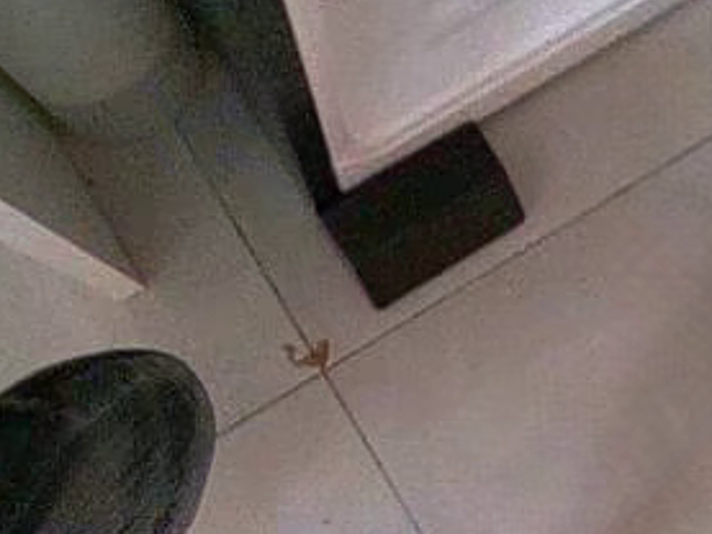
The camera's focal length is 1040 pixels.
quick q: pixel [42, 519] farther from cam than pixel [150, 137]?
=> No
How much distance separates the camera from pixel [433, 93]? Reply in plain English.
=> Its depth is about 610 mm.
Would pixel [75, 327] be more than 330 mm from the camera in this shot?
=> Yes
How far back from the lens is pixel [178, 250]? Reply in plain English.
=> Looks like 667 mm.
